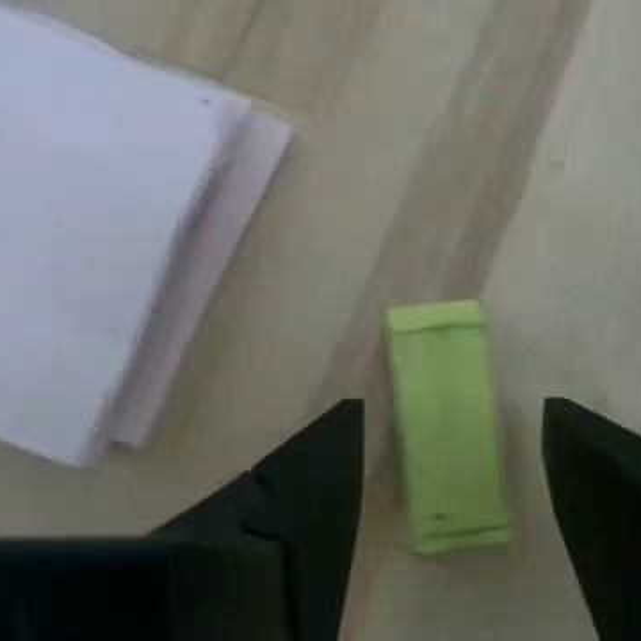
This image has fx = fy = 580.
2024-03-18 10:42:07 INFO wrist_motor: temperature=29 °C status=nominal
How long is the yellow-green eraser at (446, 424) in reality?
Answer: 50 mm
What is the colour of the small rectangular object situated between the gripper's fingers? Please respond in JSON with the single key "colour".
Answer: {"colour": "yellow-green"}
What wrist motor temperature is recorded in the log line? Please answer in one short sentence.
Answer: The recorded wrist motor temperature is 29 °C.
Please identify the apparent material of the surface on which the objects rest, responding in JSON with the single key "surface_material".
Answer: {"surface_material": "wood"}
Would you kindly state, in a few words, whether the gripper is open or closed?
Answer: The gripper is open.
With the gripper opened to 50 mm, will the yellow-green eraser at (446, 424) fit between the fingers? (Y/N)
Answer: Y
